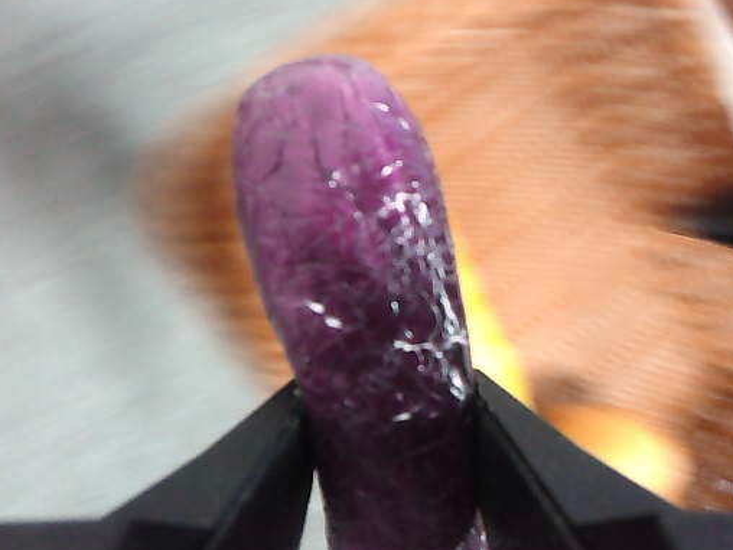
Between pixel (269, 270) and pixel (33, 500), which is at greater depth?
pixel (33, 500)
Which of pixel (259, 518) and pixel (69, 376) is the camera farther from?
pixel (69, 376)
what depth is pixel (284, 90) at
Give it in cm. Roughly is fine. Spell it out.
ten centimetres
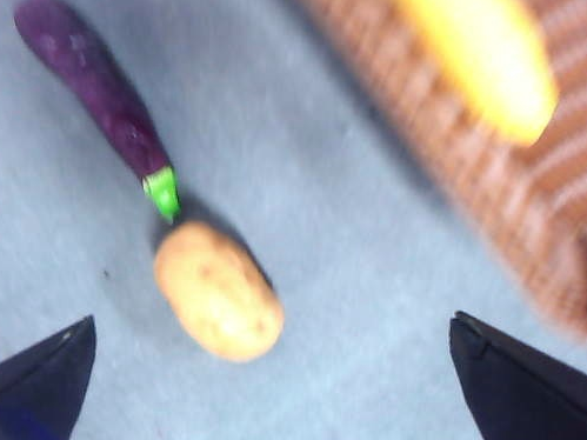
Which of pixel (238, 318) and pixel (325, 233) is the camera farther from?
pixel (325, 233)
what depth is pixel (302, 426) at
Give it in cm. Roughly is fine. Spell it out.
thirty-six centimetres
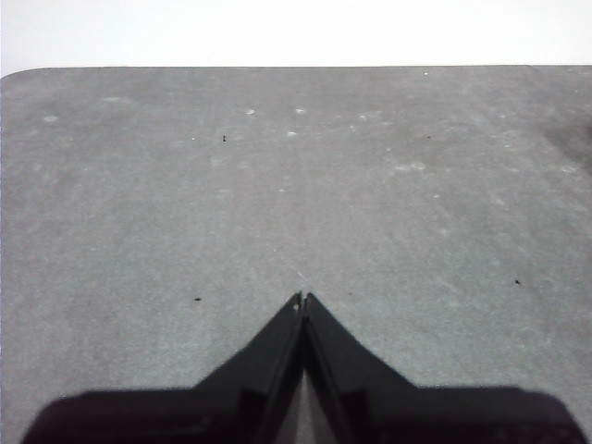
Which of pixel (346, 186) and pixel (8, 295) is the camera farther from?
pixel (346, 186)
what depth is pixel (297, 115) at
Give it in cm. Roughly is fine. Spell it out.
fifty-three centimetres
